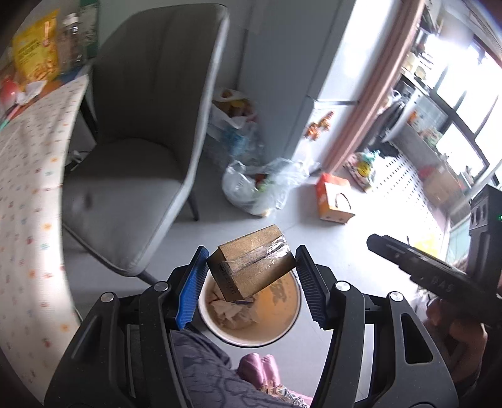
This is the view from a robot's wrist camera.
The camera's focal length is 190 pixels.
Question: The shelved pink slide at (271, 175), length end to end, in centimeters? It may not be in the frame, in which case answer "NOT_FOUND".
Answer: NOT_FOUND

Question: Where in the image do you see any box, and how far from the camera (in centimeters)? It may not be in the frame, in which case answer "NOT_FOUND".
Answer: (251, 266), 9.5 cm

